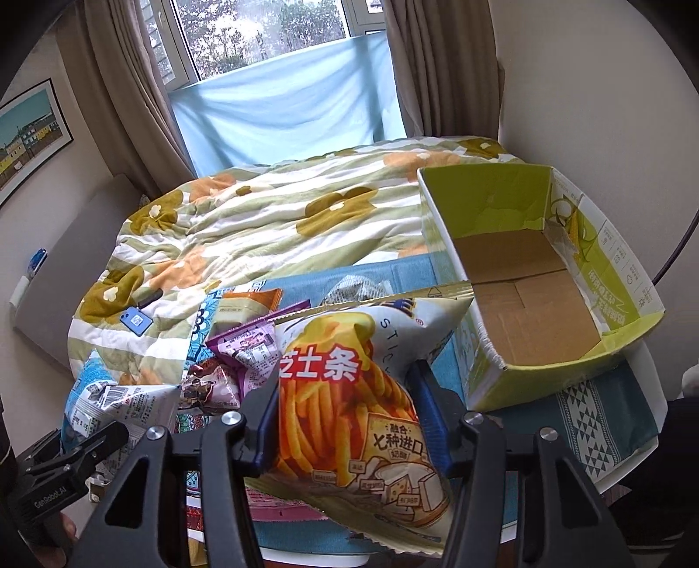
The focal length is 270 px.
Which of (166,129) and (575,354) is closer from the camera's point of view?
(575,354)

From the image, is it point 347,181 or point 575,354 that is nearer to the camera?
point 575,354

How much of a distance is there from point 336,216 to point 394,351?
27.54 inches

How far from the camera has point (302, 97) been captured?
3.497 feet

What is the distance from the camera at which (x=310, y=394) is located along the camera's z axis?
0.275ft

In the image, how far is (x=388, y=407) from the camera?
0.087m

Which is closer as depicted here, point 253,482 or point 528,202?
point 253,482

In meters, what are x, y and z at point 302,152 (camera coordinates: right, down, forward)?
(-0.255, -0.792, 1.285)

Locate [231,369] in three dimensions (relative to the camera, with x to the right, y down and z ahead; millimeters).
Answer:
(-129, 78, 268)

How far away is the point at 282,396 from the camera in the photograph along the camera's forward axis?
8.6 centimetres

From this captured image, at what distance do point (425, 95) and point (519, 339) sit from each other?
122.8 centimetres

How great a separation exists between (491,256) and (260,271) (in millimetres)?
570

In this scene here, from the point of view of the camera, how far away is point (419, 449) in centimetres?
8.0

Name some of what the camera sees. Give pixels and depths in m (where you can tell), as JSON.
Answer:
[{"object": "patterned tablecloth", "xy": [607, 415]}, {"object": "open green cardboard box", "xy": [524, 280], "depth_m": 0.320}, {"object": "flowered striped quilt", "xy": [284, 214], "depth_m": 0.839}]

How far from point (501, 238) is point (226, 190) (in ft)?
3.421

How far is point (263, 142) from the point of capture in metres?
1.219

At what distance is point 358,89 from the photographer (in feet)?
3.499

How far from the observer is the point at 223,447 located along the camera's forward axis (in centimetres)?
6.1
